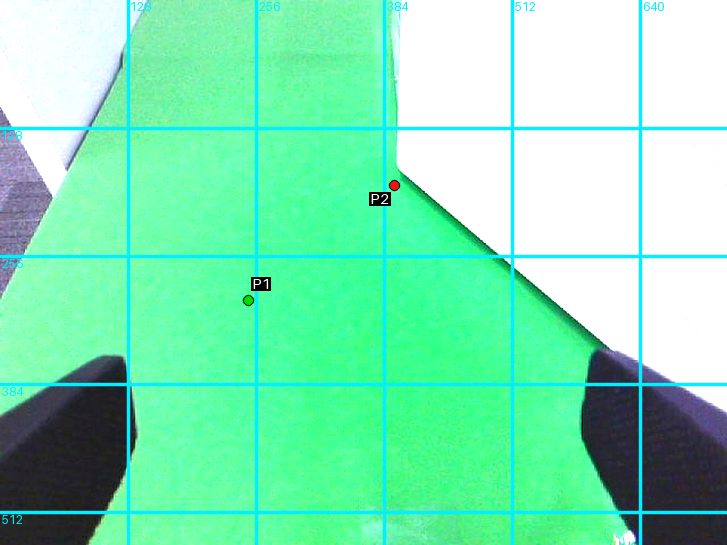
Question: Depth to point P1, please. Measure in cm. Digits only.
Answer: 51.6

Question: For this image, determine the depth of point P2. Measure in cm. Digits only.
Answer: 62.3

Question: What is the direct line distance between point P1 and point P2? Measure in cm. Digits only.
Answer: 18.6

